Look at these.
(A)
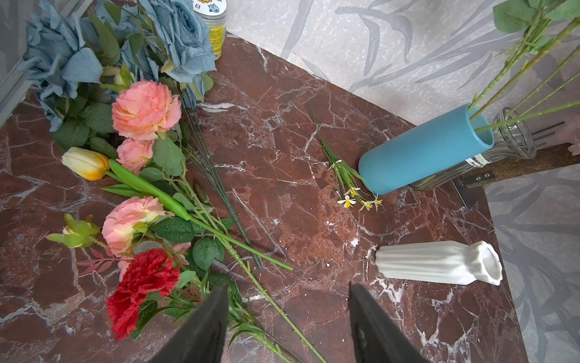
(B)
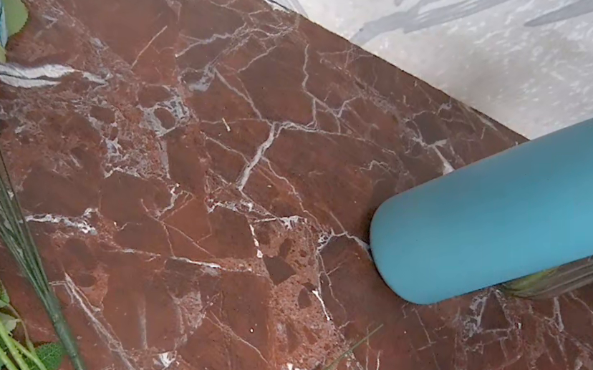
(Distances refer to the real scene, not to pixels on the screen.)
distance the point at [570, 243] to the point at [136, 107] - 326 millimetres
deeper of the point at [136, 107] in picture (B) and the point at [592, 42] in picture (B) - the point at [592, 42] in picture (B)
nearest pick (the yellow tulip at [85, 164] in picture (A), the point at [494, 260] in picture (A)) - the yellow tulip at [85, 164] in picture (A)
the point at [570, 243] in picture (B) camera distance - 390 millimetres
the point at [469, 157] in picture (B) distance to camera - 643 millimetres
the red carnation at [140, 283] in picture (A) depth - 189 millimetres
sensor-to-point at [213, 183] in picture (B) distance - 410 millimetres
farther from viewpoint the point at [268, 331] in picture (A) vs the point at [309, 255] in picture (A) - the point at [309, 255] in picture (A)
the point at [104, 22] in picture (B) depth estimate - 401 millimetres
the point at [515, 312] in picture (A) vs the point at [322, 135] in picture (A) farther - the point at [515, 312] in picture (A)
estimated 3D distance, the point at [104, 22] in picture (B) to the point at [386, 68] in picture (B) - 327 millimetres
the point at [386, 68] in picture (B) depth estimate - 610 millimetres
